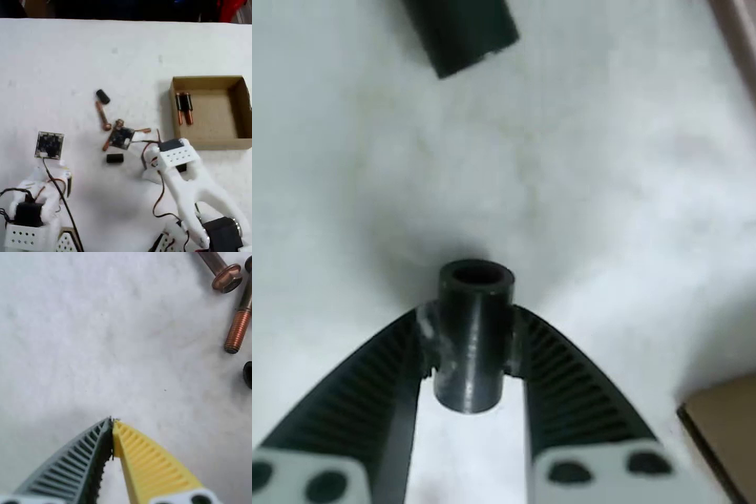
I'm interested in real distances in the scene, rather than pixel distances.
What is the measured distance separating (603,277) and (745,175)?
0.159 ft

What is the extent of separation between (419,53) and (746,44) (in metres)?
0.080

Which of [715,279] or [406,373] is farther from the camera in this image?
[715,279]

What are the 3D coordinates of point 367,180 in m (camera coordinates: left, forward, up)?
(0.037, 0.126, 0.019)

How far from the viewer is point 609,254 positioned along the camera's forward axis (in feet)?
0.466

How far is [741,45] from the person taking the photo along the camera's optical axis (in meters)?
0.120

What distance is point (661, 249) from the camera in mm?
143

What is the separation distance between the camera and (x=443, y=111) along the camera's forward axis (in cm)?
12.3

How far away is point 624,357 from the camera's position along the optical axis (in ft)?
0.514

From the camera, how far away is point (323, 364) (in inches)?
5.88

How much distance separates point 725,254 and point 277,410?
152 millimetres

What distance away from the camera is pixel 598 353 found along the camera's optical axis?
0.155 meters

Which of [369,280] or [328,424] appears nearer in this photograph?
[328,424]

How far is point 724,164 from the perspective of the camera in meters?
0.136

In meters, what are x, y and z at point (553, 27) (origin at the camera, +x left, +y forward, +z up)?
(-0.012, 0.118, 0.055)

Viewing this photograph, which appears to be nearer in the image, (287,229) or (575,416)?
(575,416)

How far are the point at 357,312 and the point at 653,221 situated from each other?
0.092 m

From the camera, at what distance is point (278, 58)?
0.370 ft

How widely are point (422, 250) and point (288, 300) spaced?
4.4cm

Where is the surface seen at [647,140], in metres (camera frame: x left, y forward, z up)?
(-0.039, 0.131, 0.030)

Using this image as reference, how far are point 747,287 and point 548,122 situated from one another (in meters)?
0.081
